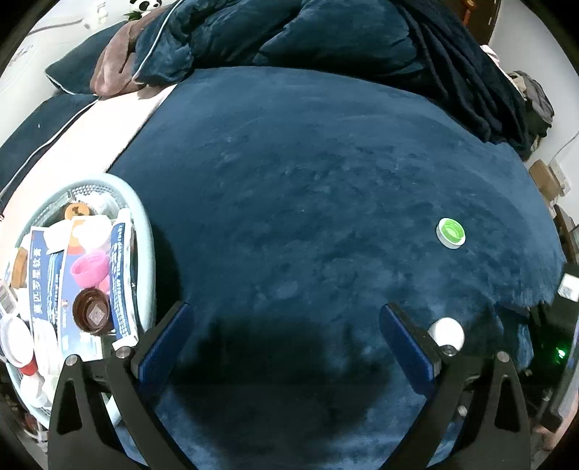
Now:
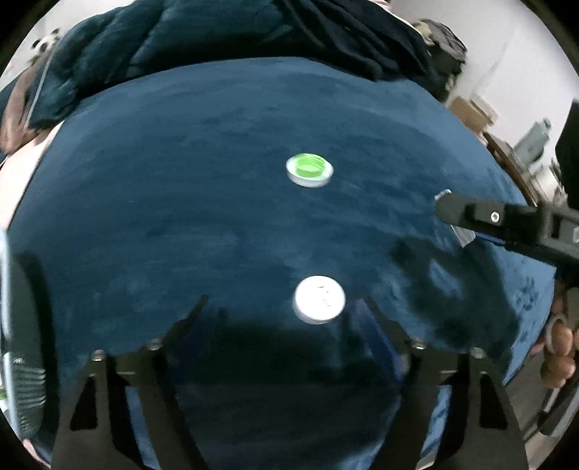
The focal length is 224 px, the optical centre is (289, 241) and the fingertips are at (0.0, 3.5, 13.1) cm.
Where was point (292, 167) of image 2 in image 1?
[441, 228]
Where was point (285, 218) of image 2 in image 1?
[433, 270]
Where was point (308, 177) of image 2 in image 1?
[451, 240]
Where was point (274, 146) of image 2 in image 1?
[422, 199]
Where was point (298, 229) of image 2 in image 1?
[438, 280]
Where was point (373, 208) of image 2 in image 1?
[481, 274]
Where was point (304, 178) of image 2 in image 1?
[448, 240]
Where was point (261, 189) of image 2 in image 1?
[417, 239]
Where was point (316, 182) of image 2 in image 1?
[455, 246]
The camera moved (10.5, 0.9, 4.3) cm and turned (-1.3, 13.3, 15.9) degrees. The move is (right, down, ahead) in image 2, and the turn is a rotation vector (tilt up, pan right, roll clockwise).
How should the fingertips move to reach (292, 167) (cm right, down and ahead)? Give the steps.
Match in image 1: (441, 228)
Lens distortion: too large to triangulate
Estimated depth ~ 20.0 cm
Right of the camera ~ 0.4 cm
Down from the camera ~ -6.9 cm
Offset = (right, down, depth) - fingertips = (0.4, -6.9, 20.0) - (0.0, 3.5, 13.1) = (0.4, -10.4, 6.9) cm
Is that point where the fingertips would close? no
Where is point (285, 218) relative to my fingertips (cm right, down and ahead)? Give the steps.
Match in image 1: (433, 270)
Lens distortion: too large to triangulate
Estimated depth ~ 18.4 cm
Right of the camera = (x - centre x) * depth / focal length = (285 - 289) * 18.4 / 224 = -0.3 cm
Down from the camera = (y - centre y) * depth / focal length = (218 - 241) * 18.4 / 224 = -1.9 cm
Offset = (right, down, depth) - fingertips = (-0.3, -1.9, 18.4) - (0.0, 3.5, 13.1) = (-0.3, -5.4, 5.3) cm
Is that point where the fingertips would close? no
